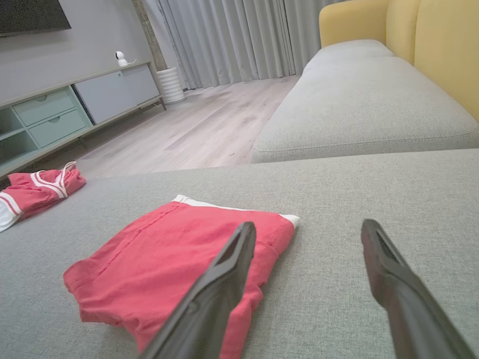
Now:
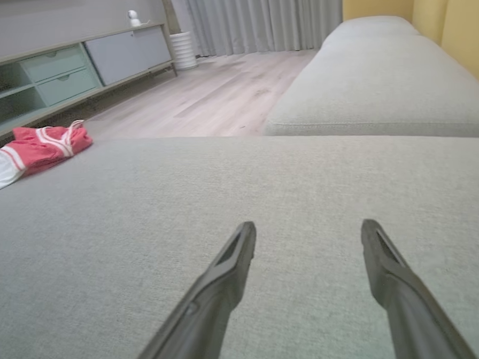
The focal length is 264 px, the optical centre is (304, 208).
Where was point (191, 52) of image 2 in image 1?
[178, 86]
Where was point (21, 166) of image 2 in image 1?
[17, 210]
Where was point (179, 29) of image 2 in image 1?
[165, 66]
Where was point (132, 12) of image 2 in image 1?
[119, 53]
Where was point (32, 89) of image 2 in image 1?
[24, 133]
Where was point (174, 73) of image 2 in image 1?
[162, 107]
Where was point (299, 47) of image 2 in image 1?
[281, 74]
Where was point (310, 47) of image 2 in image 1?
[292, 73]
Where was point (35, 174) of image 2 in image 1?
[30, 217]
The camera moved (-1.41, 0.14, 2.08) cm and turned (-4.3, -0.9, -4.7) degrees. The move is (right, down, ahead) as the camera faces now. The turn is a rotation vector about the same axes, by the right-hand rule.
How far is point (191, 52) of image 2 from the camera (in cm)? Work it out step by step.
In image 1: (178, 86)
Lens distortion: small
With the camera's turn undone = (178, 86) rotated by (4.3, 0.9, 4.7) degrees = (190, 52)
Parallax in x = 190 − 191 = -1 px, too small to triangulate
Depth by eye ≈ 297.8 cm
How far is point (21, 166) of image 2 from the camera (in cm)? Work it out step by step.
In image 1: (17, 210)
Lens distortion: too large to triangulate
Depth by eye ≈ 41.0 cm
